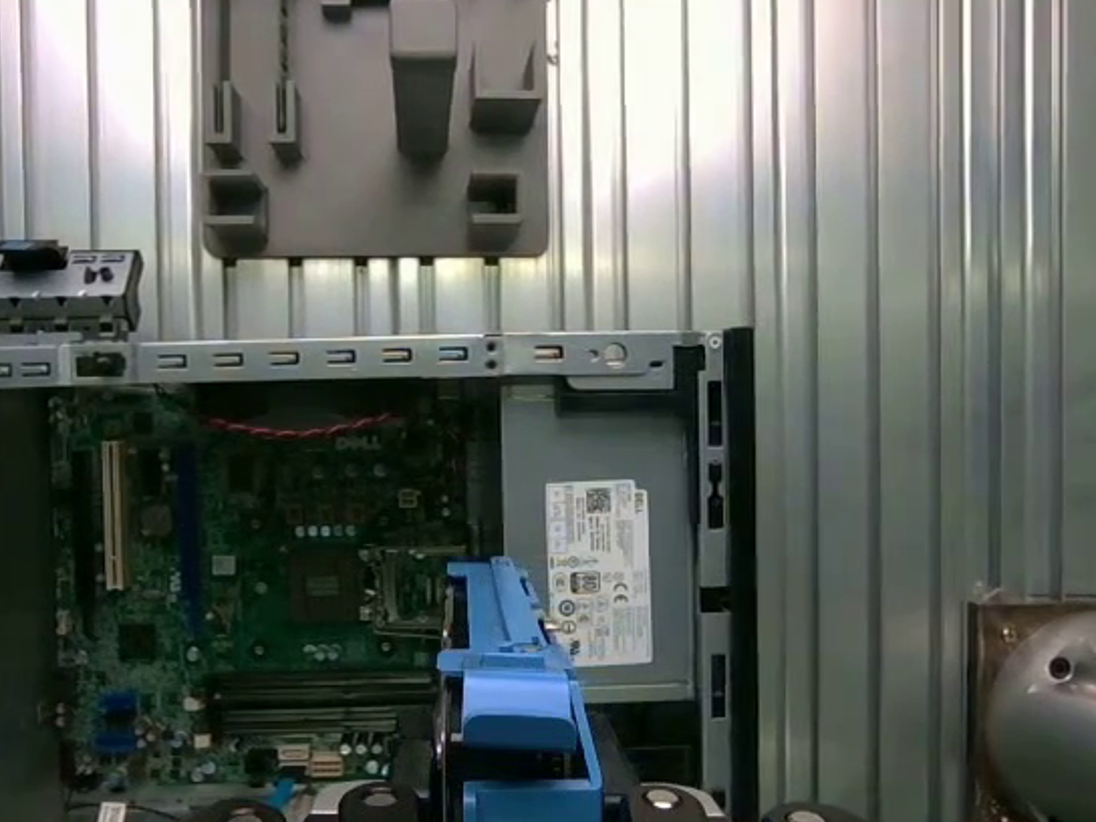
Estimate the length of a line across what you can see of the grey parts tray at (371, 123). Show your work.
Physical span: about 19.9 cm
Opposite edges: (202, 100), (544, 100)
Span in pixels = 544 - 202 = 342 px
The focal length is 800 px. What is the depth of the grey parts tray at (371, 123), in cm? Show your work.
Depth = focal length * physical span / span in pixels = 800 * 19.9 / 342 = 46.5 cm
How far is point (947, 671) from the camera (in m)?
0.504
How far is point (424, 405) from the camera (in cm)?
45.9
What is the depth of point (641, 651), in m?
0.333
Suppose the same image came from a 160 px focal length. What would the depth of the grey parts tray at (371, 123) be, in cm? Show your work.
Depth = focal length * physical span / span in pixels = 160 * 19.9 / 342 = 9.3 cm
